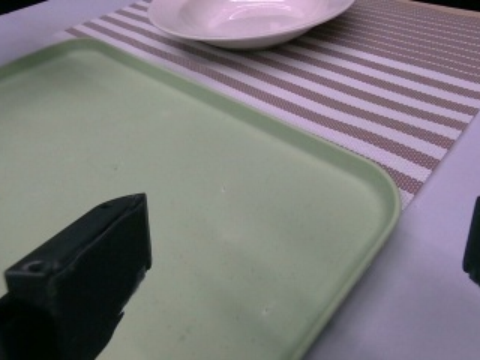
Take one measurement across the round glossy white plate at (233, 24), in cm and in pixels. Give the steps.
Real span ≈ 14.5 cm
Edge pixels: (155, 24), (317, 24)
Apparent span = 317 − 155 = 162 px
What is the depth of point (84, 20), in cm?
41.5
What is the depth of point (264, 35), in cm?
26.1
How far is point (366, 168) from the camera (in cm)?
18.5
